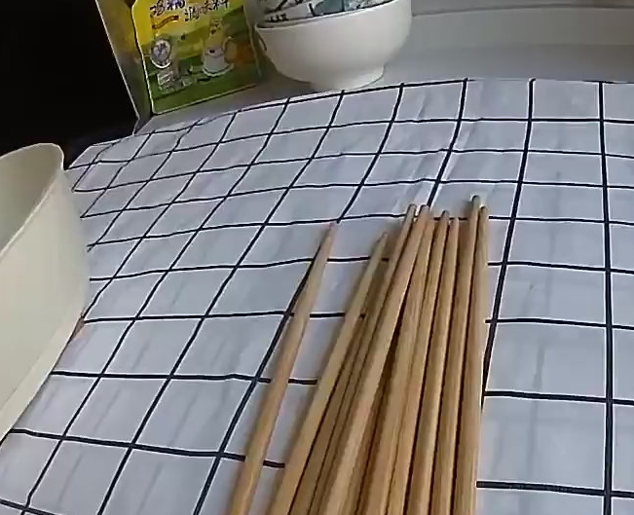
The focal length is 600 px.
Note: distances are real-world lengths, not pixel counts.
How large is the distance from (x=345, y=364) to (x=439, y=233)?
0.093 meters

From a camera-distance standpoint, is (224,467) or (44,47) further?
(44,47)

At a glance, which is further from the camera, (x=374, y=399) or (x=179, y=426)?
(x=179, y=426)

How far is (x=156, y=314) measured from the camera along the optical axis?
1.014ft

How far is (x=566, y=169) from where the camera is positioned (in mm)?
321

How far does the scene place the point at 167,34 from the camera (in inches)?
23.49

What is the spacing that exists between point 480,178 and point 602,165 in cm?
7.2

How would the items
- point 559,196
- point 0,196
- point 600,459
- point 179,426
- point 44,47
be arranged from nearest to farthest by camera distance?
point 600,459 → point 179,426 → point 559,196 → point 0,196 → point 44,47

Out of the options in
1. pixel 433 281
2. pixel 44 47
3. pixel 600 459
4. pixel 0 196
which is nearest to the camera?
pixel 600 459

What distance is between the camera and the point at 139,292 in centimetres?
33.3

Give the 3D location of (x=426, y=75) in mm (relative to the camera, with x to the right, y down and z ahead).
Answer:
(86, -164, 509)

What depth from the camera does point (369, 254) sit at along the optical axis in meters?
0.292

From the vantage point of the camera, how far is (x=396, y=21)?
1.548 feet

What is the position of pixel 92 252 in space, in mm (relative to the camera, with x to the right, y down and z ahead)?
(-157, -11, 401)

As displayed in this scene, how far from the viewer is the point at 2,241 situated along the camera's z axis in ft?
1.362

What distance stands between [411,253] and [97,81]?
1.534 ft

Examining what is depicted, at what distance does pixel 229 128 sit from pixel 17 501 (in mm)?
329

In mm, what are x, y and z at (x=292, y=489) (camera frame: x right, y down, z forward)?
(-10, 76, 191)

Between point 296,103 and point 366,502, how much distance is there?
35.6 cm

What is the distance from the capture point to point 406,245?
0.271 metres

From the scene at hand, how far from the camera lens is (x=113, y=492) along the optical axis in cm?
21.9

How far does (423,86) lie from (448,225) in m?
0.169

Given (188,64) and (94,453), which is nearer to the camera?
(94,453)
